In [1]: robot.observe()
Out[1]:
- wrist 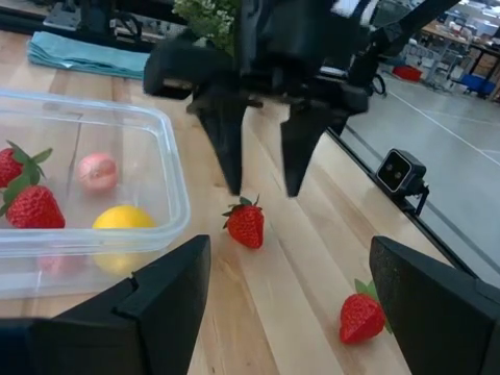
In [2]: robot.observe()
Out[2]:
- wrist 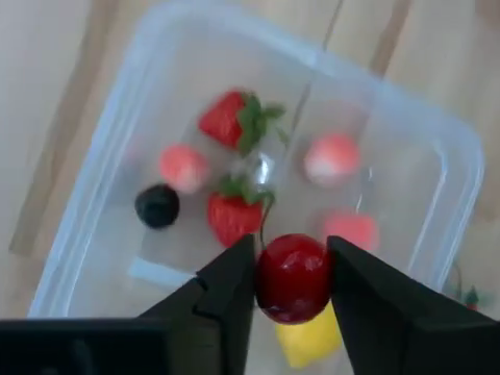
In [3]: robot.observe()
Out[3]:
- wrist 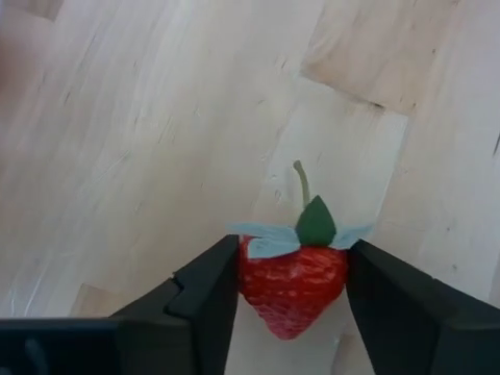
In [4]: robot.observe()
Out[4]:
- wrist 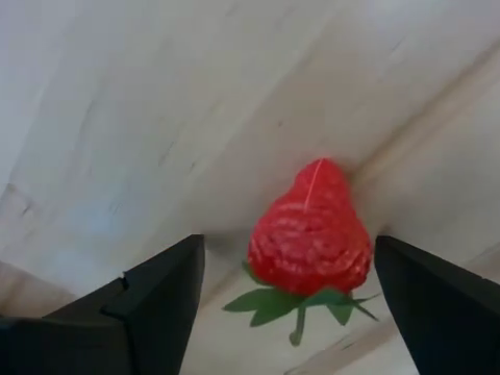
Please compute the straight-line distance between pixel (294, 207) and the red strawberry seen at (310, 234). 0.008 m
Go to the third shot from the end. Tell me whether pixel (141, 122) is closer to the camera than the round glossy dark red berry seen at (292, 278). no
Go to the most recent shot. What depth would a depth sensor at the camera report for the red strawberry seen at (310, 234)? 0.080 m
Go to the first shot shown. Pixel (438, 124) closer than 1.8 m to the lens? no
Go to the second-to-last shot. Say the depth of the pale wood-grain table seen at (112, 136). 0.124 m
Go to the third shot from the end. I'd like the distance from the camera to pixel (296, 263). 0.089 m
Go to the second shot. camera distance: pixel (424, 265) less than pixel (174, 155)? no
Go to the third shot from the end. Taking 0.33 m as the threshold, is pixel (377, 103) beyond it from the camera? no
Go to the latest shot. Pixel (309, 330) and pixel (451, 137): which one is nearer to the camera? pixel (451, 137)
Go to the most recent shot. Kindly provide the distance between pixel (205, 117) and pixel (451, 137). 0.062 m
